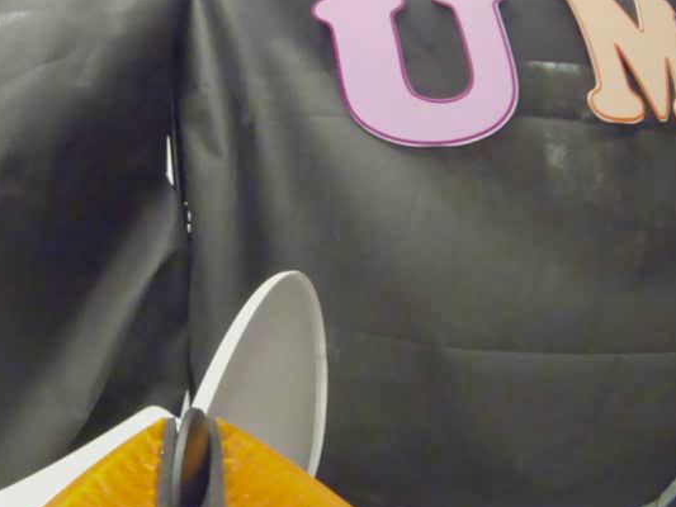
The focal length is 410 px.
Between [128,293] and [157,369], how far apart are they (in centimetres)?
12.9

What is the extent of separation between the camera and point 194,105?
1.840 feet

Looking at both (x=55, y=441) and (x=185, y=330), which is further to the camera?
(x=185, y=330)

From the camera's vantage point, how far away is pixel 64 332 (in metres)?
0.35

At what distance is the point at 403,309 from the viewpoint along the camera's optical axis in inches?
21.32

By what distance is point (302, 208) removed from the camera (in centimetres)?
56.8

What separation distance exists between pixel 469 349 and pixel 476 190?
0.23 meters

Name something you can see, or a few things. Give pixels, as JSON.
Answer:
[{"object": "lid", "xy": [270, 370]}]

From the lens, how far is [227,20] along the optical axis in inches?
23.18

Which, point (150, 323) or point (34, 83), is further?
point (150, 323)

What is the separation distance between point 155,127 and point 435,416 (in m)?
0.62

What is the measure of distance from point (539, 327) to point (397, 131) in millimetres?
360

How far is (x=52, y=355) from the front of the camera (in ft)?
1.09

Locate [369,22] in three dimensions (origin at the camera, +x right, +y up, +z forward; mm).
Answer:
(82, 397, 536)

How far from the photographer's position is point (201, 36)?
574mm

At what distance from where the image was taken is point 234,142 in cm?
57.0

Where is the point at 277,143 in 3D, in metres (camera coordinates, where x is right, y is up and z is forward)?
(-0.083, 0.183, 0.574)

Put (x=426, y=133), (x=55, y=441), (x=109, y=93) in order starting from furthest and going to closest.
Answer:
(x=426, y=133) > (x=109, y=93) > (x=55, y=441)
